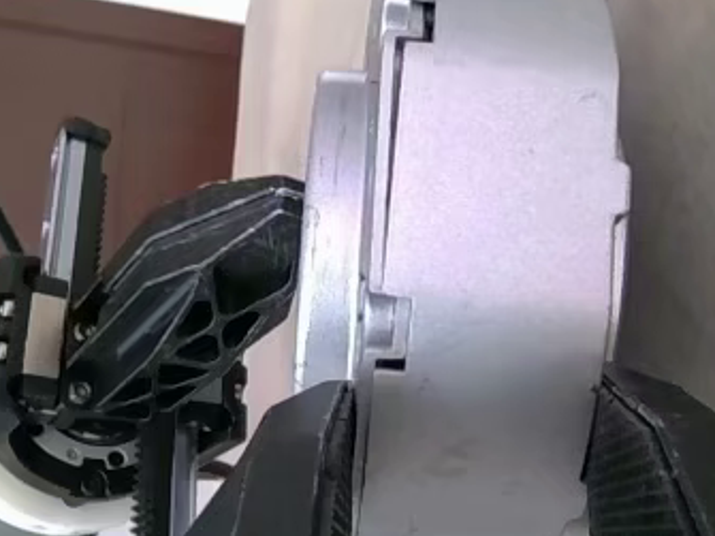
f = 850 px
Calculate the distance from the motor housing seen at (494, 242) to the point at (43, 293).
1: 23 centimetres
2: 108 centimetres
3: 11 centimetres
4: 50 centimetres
3
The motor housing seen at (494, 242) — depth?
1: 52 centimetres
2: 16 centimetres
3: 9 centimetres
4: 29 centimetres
3
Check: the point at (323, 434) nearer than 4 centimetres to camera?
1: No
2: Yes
1
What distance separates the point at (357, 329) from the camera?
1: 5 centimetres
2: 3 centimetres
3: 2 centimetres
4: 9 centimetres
4
